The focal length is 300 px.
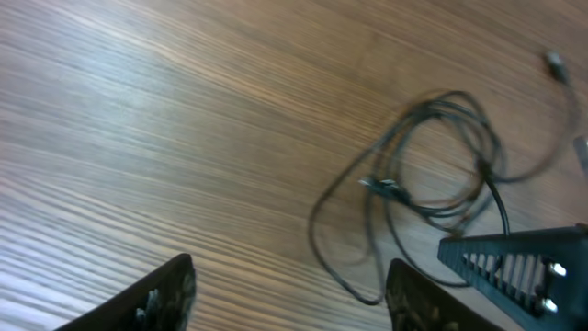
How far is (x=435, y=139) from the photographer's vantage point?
0.290 m

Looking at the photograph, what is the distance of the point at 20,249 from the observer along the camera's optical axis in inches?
9.02

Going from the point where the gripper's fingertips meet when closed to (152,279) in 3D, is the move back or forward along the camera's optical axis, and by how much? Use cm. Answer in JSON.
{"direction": "back", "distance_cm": 2.2}

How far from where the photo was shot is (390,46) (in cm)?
27.7

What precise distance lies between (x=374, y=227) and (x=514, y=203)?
0.526 feet

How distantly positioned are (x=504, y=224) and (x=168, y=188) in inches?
13.15

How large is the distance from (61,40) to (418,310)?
0.960ft

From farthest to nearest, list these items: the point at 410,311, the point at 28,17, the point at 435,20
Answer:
the point at 435,20 > the point at 28,17 > the point at 410,311

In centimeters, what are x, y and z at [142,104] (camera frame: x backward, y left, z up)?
(-24.0, 12.3, 5.0)

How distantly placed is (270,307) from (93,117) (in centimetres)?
21.9

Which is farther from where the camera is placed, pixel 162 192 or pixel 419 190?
pixel 419 190

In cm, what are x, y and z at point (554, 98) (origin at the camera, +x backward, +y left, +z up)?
(-31.4, -27.7, 7.2)

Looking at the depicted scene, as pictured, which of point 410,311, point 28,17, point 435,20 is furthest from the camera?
point 435,20

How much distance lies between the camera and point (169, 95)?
0.244 metres

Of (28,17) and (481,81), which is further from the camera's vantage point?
(481,81)

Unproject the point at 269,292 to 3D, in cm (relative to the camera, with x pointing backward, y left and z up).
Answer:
(-26.7, 2.2, -11.4)

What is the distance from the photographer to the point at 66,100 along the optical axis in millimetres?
230

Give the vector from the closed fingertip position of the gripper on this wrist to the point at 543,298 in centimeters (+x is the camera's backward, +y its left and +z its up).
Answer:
(-7.2, -14.2, -4.1)

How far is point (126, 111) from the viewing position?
23.8 cm

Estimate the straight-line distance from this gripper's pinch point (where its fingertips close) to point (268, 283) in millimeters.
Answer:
187

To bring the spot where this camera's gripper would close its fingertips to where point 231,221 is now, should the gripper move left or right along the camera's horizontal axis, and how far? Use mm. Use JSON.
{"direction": "left", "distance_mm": 54}

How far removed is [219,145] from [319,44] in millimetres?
126

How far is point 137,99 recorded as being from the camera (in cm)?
23.9

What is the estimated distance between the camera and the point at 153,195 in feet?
0.805

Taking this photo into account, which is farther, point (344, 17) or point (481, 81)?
point (481, 81)

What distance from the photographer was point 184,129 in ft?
0.811

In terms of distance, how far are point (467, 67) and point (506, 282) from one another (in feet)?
0.668
